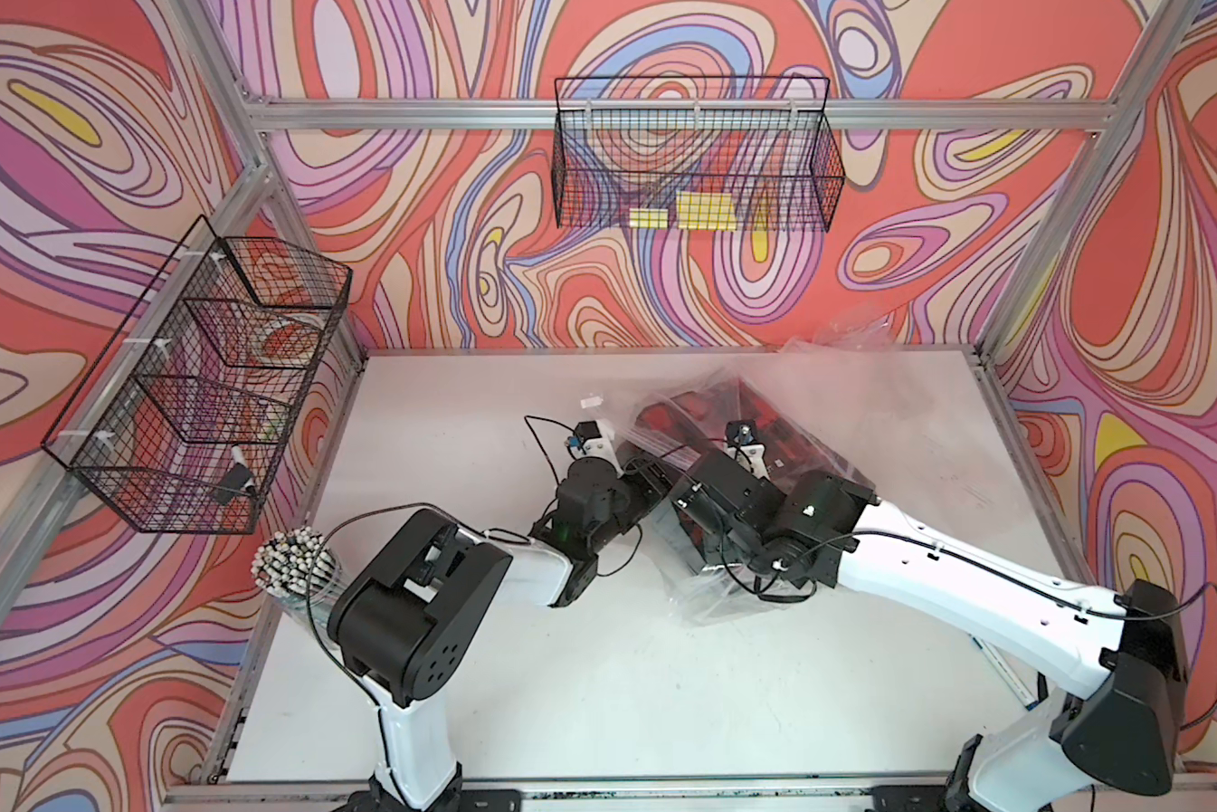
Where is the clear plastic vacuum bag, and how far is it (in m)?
(747, 484), 0.578 m
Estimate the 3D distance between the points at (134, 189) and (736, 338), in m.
0.916
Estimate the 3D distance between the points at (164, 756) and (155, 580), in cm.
20.5
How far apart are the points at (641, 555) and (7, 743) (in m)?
0.620
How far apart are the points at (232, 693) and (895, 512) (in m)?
0.890
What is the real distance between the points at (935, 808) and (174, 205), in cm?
113.5
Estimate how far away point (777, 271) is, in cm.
115.1
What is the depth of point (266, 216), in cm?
99.4
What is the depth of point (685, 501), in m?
0.592
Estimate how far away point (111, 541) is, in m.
0.705
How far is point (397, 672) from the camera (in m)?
0.486
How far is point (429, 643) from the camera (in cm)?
48.8
